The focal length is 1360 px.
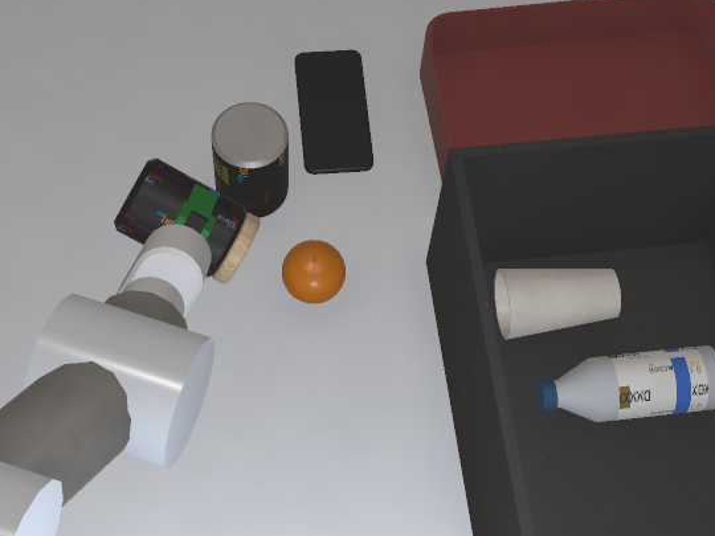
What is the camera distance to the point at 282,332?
1331mm

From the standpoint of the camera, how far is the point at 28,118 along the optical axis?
1424mm

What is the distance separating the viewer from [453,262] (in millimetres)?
1210

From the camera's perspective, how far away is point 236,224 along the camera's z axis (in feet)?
4.074

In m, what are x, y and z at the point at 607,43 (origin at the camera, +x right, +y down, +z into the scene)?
(0.275, -0.248, 1.498)

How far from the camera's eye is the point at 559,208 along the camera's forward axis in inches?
50.55

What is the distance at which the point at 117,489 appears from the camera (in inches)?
49.39

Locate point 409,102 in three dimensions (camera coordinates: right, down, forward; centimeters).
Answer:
(5.6, -17.7, 145.5)

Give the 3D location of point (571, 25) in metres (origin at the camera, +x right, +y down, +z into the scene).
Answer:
(0.232, -0.262, 1.471)

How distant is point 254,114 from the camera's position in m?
1.310

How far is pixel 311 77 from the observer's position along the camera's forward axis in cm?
145.3

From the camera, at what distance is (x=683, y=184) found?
127.3 cm

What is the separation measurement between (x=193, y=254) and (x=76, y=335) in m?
0.161
